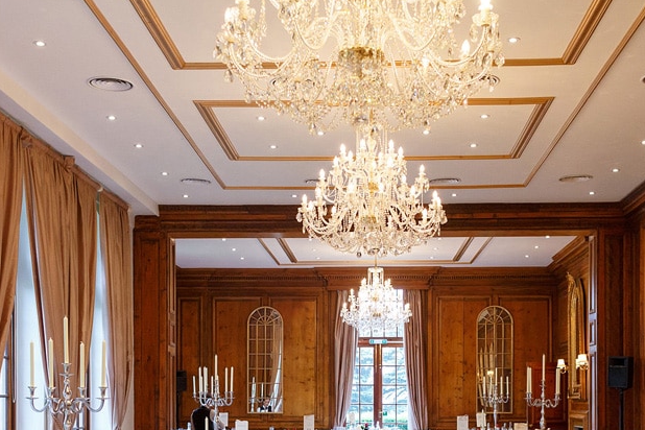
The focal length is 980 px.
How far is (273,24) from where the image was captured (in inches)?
296

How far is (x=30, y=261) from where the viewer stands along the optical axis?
419 inches

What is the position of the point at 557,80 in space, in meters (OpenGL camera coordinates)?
(2.11, 1.20, -8.84)

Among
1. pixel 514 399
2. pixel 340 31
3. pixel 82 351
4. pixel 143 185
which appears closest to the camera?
pixel 340 31

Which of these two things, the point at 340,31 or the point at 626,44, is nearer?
the point at 340,31

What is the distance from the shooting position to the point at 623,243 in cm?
1447

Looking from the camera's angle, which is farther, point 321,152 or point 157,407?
point 157,407

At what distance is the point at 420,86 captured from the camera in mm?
5696

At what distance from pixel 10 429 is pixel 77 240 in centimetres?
252

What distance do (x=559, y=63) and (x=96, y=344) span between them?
24.1 ft

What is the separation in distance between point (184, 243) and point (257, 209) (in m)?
4.02

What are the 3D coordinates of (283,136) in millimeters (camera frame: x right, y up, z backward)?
(-427, 856, -10792)

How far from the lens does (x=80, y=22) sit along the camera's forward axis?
24.6ft

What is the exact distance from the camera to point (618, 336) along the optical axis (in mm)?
14073

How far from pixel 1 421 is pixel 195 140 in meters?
3.67

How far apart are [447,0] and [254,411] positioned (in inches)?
697

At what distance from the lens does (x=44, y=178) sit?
34.6 ft

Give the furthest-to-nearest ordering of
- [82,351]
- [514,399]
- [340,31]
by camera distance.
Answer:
[514,399]
[82,351]
[340,31]

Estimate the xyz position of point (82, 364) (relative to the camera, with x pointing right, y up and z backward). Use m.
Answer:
(-1.79, -1.12, -7.28)

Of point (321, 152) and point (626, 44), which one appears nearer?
point (626, 44)

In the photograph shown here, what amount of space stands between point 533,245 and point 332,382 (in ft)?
18.8

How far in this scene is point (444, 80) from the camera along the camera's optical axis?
18.5ft

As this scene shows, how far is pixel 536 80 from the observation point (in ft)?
29.0
